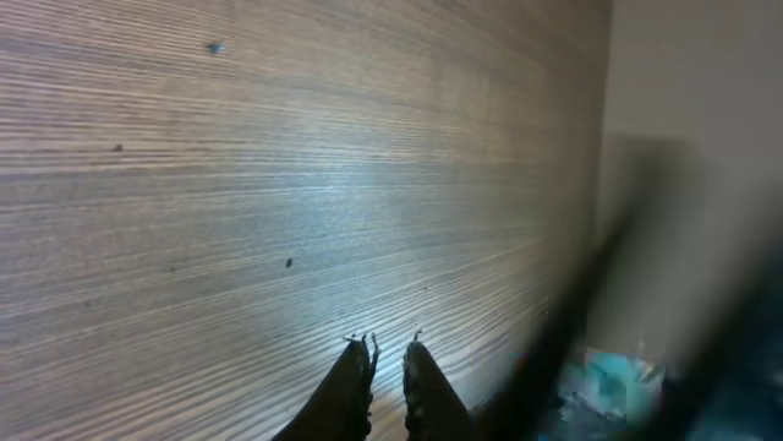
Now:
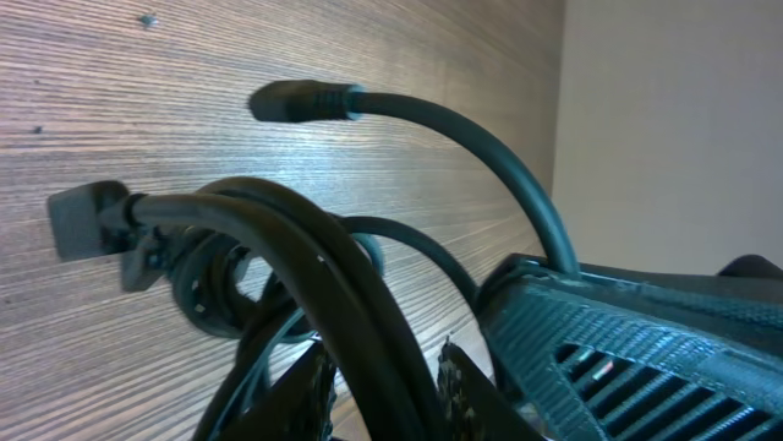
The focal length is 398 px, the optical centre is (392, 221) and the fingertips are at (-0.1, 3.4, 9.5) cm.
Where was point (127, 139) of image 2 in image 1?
[193, 156]
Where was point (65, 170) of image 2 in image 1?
[139, 185]
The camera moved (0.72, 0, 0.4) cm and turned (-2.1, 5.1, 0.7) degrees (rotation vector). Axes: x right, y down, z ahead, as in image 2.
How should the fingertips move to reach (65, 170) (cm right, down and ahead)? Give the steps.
Match in image 1: (139, 185)
Lens distortion: small, but the shift is too small to rely on once the turn is undone
Depth by eye: about 19.3 cm
Right of the camera: about -16.1 cm
Down from the camera: about -2.5 cm
From the fingertips = (right, down, depth) - fingertips = (-16.1, -2.5, 19.3) - (-0.1, 3.4, 9.5) = (-16.0, -5.9, 9.8) cm
If I closed now, would that point be between the fingertips? no
